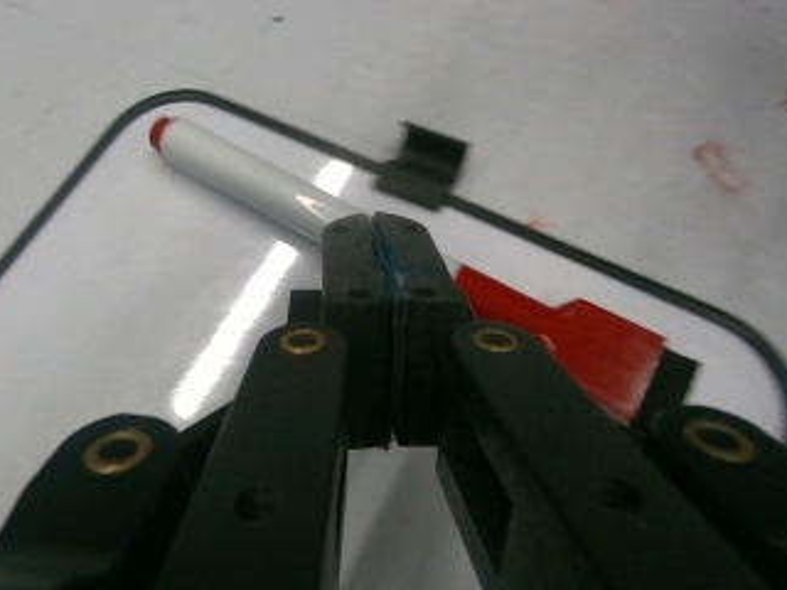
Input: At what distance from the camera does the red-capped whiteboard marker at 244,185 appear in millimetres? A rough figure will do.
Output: 120 mm
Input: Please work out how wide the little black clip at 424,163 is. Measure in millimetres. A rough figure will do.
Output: 15 mm
